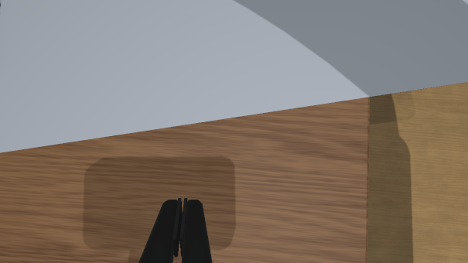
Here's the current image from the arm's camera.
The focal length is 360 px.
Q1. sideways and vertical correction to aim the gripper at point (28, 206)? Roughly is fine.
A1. 0.13 metres left, 0.11 metres down

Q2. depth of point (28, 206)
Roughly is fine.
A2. 0.27 metres

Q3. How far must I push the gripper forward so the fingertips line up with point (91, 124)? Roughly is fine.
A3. 0.16 metres

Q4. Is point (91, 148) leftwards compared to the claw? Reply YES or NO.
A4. YES

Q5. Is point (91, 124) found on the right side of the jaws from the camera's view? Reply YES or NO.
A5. NO

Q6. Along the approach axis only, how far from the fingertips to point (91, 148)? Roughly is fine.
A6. 0.15 metres

